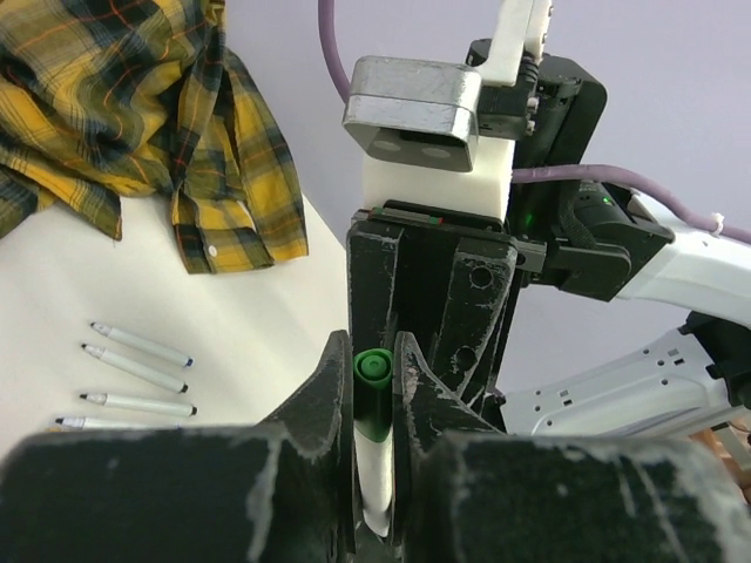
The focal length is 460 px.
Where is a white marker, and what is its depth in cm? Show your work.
Pixel: (155, 348)
Opposite edges: (90, 324), (192, 363)
Apparent span = √((192 - 90)² + (363 - 324)²) = 109 px
True span ≈ 8.5 cm
Distance from the camera = focal length · true span / apparent span = 460 · 8.5 / 109 = 35.9 cm
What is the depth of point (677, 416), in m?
0.405
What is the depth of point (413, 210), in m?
0.188
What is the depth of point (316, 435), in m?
0.070
